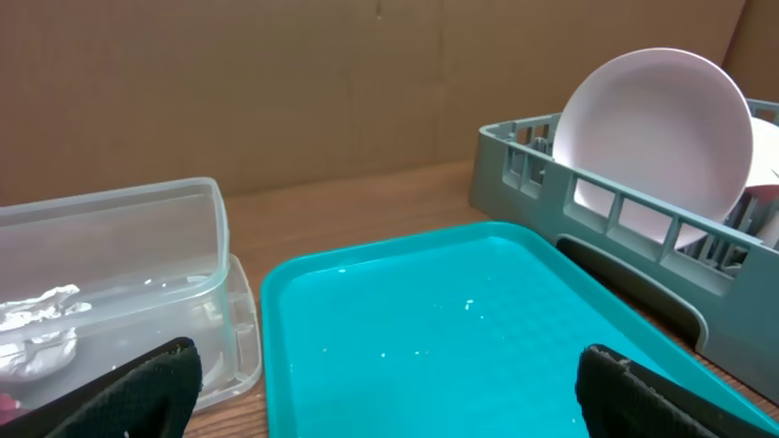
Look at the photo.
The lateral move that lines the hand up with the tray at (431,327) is 3.6 cm to the right.
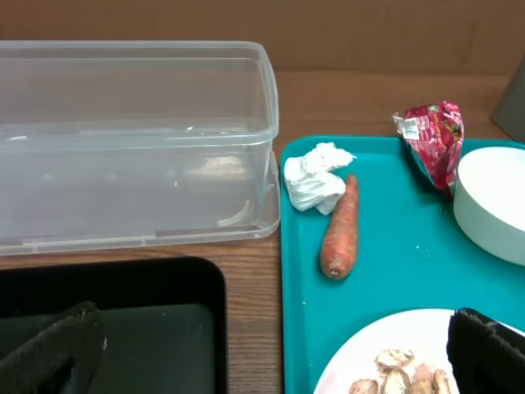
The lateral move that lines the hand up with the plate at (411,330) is 8.8 cm to the right.
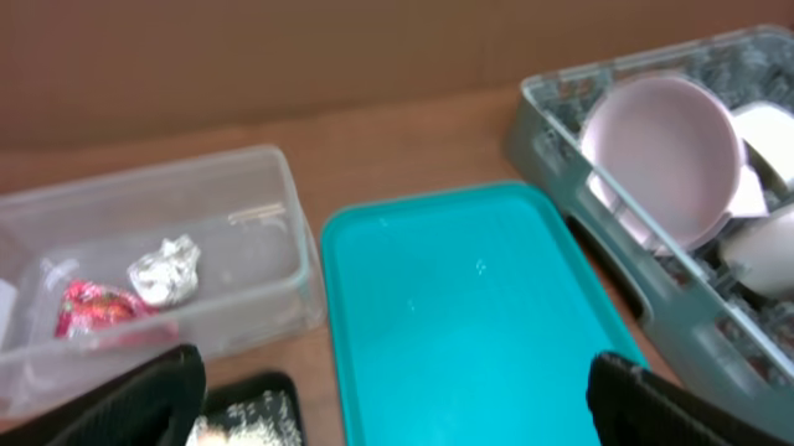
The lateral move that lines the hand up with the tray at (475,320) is 8.5 cm to the right.
